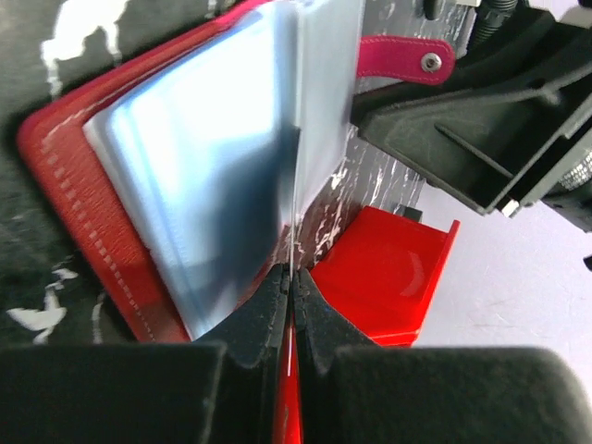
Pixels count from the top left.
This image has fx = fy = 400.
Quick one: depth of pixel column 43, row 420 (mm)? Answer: The camera is 30 millimeters from pixel column 43, row 420.
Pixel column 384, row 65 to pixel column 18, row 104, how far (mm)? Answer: Approximately 165 millimeters.
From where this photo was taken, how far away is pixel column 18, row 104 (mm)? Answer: Its depth is about 71 millimeters.
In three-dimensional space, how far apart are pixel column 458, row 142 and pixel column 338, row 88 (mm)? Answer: ~67 millimeters
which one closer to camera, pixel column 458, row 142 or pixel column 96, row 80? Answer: Pixel column 96, row 80 is the nearer one.
